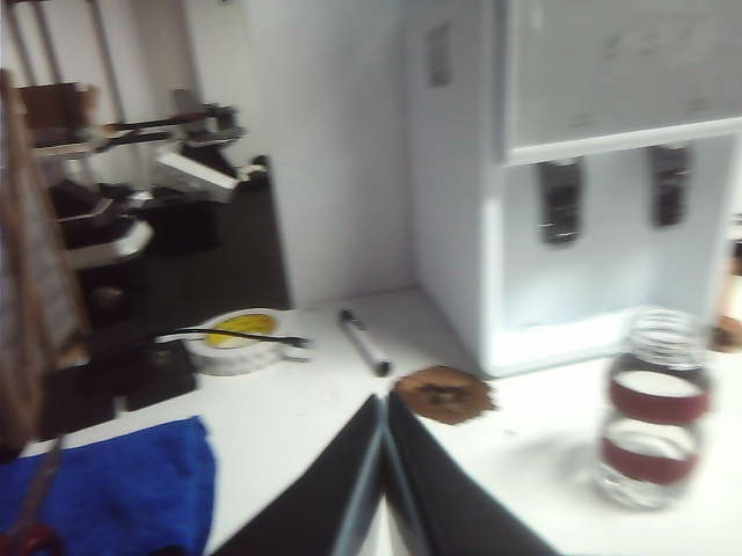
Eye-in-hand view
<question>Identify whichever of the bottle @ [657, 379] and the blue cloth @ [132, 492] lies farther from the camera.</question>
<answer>That's the blue cloth.</answer>
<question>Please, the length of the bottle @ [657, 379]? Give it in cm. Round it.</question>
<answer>14 centimeters, roughly.</answer>
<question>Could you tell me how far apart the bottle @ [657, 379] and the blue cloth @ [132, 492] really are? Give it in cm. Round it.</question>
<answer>Somewhere around 39 centimeters.</answer>
